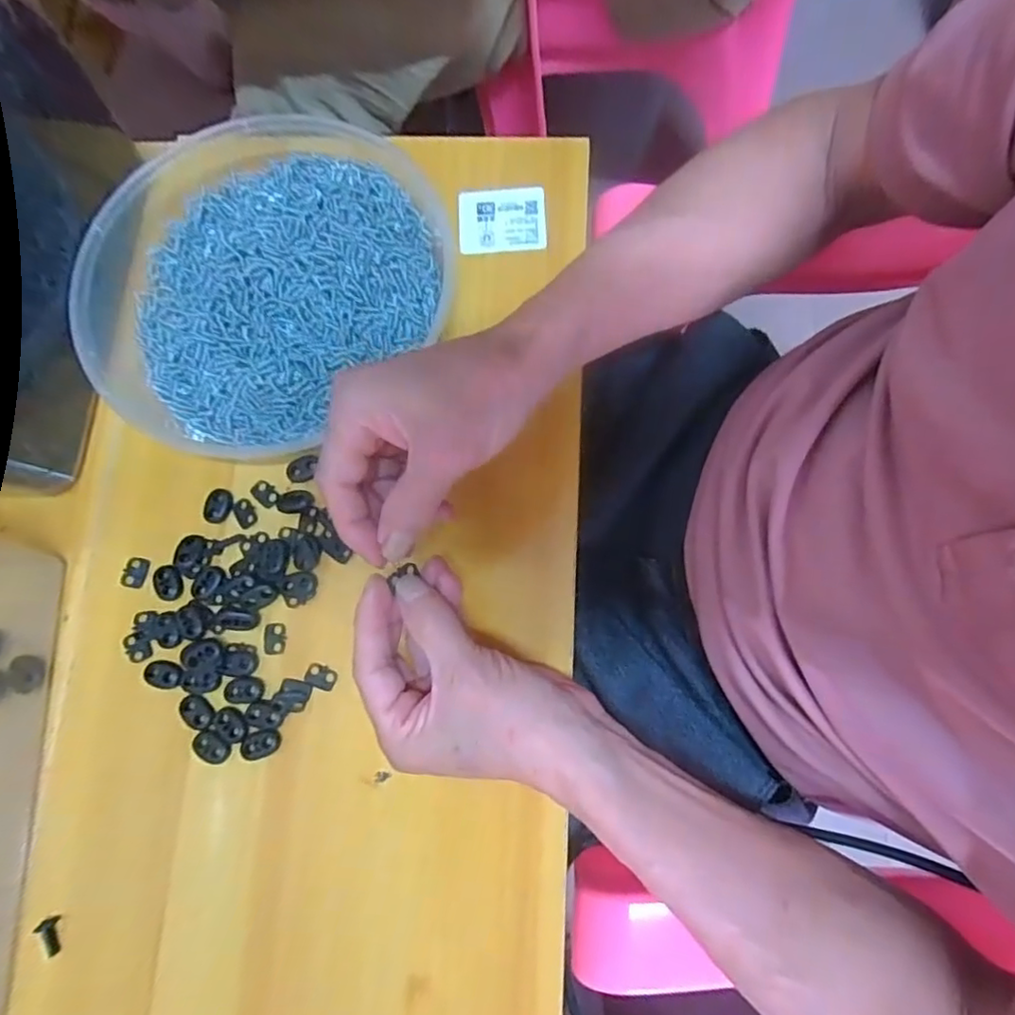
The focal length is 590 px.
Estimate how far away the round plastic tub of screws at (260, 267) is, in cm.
37.9
